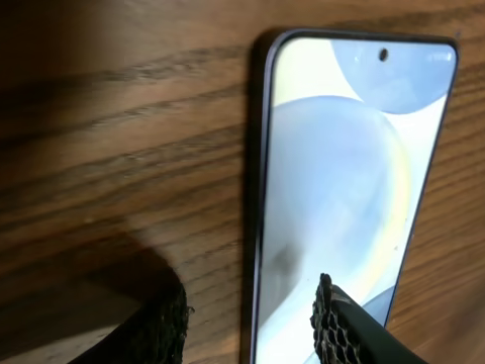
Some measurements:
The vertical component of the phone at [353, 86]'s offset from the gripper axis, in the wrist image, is 6 cm up.
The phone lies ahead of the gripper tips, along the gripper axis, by 1 cm.
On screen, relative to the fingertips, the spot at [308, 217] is higher.
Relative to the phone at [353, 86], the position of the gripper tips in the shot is lower.
